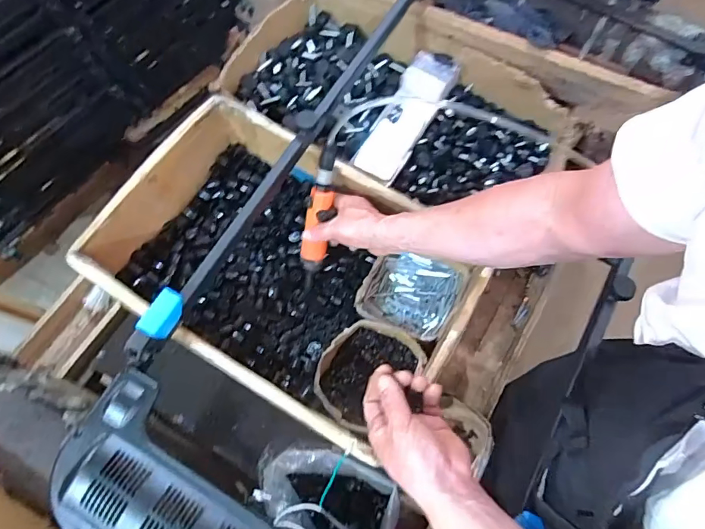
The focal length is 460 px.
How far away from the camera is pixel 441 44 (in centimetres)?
82.7

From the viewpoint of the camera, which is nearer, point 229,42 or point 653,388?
point 653,388

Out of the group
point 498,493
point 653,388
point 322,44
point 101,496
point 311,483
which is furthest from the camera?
point 322,44

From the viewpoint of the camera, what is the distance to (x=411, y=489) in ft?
1.48

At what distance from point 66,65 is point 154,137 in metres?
0.35

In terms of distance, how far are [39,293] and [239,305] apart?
1112 millimetres

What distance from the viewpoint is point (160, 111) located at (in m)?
1.56

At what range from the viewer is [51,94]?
1.37 metres

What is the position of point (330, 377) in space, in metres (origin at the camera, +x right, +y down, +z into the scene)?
(-0.035, 0.182, 0.743)

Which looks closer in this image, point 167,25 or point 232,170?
point 232,170

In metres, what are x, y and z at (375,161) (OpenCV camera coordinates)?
(0.041, -0.184, 0.825)

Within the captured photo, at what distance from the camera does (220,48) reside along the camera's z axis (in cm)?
171.3

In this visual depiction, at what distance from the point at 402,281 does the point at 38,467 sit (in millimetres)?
565

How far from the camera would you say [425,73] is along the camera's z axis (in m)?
0.84

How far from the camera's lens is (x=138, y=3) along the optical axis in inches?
59.10

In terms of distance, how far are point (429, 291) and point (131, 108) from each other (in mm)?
1218

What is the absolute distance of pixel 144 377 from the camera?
539 millimetres

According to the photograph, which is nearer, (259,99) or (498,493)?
(498,493)

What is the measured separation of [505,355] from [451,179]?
1.088 ft

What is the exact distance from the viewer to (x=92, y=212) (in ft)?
5.15

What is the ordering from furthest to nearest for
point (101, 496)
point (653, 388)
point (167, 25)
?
1. point (167, 25)
2. point (101, 496)
3. point (653, 388)

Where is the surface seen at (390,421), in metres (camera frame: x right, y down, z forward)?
(0.039, 0.162, 0.480)

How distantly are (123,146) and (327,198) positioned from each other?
1.17m
